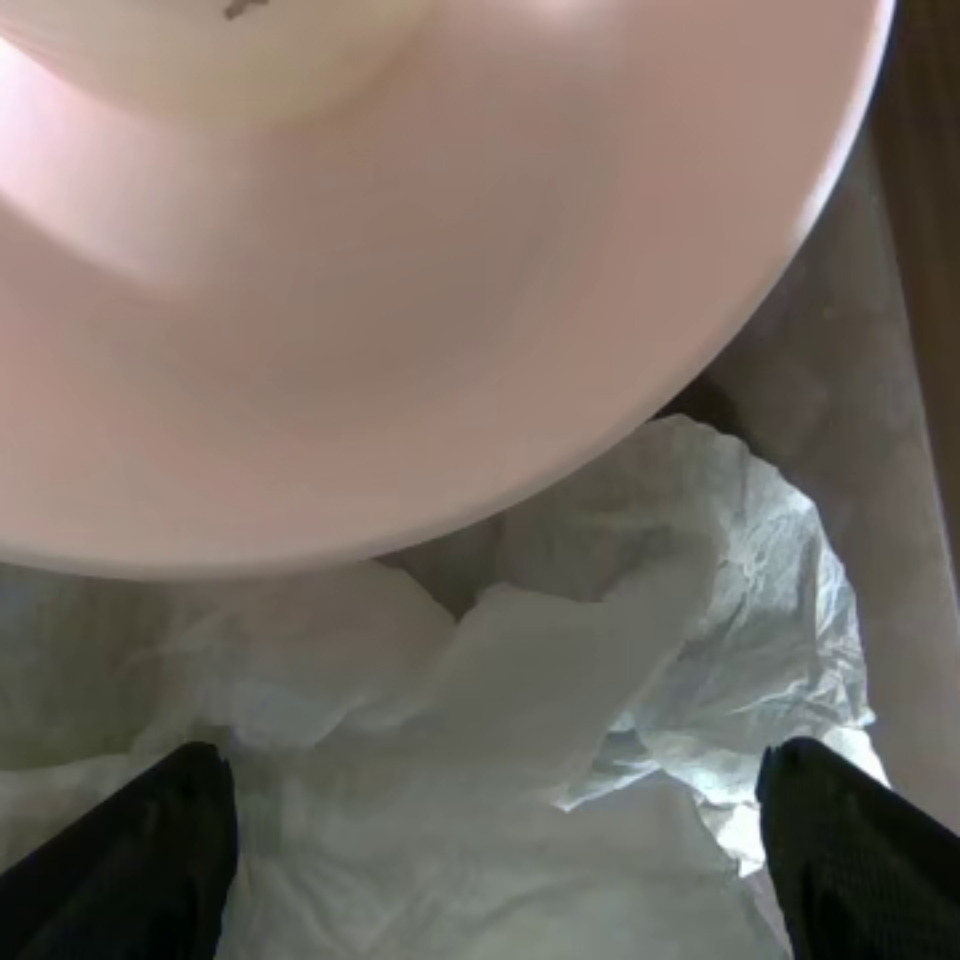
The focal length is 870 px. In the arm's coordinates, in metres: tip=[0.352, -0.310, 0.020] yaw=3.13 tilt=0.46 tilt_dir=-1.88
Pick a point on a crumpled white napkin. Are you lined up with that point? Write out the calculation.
Crumpled white napkin: pixel (513, 678)
Where the gripper would land: (479, 777)
Error right in the picture ≈ 0.004 m
Error up in the picture ≈ 0.011 m
Picture right, in the arm's axes = (cos(yaw), sin(yaw)) = (cos(3.13), sin(3.13)) = (-1.000, 0.012)
Picture up, in the arm's axes = (-sin(yaw), cos(yaw)) = (-0.012, -1.000)
Move = error right · picture right + error up · picture up = 0.004 · (-1.000, 0.012) + 0.011 · (-0.012, -1.000) = (-0.004, -0.011) m
Target = tip + move = (0.352, -0.310) + (-0.004, -0.011) = (0.348, -0.321) m
Distance to move = √((-0.004)² + (-0.011)²) = 0.012 m
Lined up (within 0.02 m)? 0.012 < 0.02, so yes
